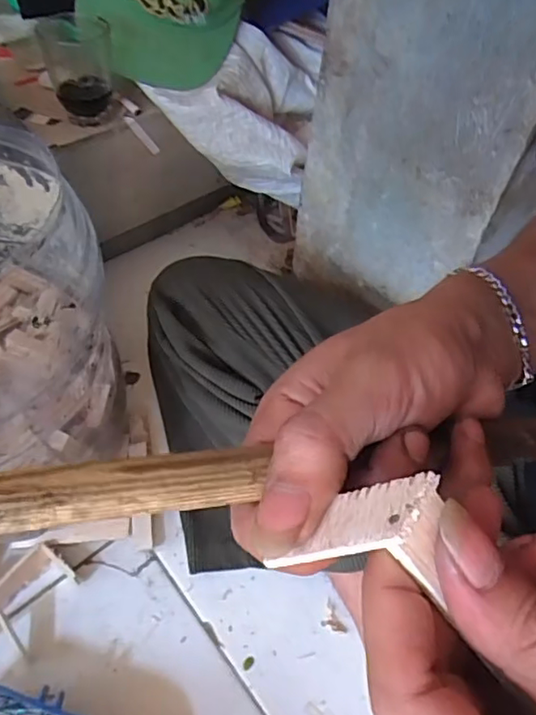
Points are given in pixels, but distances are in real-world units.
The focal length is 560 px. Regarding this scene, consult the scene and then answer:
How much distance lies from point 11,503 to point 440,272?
46.3cm

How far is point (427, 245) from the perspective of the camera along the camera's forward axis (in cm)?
52.9

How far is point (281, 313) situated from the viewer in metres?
0.532

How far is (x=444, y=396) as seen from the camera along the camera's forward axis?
0.624 ft

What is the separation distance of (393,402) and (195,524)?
0.400m

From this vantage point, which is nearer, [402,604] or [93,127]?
[402,604]

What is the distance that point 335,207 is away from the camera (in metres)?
0.603

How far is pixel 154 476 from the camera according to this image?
17.0 centimetres

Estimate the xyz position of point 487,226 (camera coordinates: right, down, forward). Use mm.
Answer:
(188, -113, 471)

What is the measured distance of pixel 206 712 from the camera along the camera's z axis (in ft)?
1.551

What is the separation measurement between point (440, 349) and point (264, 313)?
343 mm

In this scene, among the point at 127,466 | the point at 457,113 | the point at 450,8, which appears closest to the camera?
the point at 127,466

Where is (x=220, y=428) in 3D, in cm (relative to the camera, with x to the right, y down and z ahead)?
(-4.4, 6.4, 52.5)

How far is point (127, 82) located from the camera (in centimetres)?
58.2

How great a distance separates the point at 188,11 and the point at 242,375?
37.3cm

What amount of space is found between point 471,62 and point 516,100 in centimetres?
4.7

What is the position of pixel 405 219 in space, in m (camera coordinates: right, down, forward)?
(0.135, -0.137, 0.536)

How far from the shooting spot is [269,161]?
0.623 meters

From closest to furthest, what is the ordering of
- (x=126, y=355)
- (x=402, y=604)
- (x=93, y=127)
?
(x=402, y=604)
(x=93, y=127)
(x=126, y=355)

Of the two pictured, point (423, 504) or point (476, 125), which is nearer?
point (423, 504)

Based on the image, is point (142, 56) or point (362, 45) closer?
point (362, 45)

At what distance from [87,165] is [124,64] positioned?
11.6 cm

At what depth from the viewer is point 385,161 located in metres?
0.519
